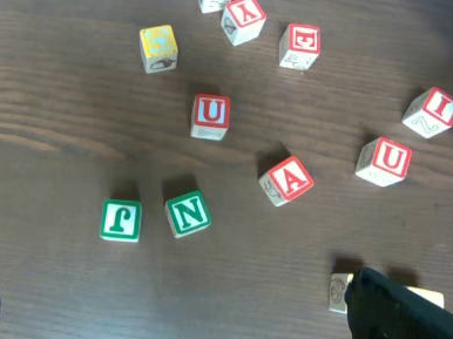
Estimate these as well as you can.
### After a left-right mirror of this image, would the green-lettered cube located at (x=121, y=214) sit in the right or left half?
right

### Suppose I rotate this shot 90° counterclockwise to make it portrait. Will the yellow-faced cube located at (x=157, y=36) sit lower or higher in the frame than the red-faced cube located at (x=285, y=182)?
lower

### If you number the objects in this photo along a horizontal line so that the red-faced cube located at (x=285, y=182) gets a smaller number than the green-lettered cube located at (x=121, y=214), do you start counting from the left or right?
right

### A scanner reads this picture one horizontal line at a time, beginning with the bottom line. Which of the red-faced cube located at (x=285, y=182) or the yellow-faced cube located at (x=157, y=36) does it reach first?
the red-faced cube

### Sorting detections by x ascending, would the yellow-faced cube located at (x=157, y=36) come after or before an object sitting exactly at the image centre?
before

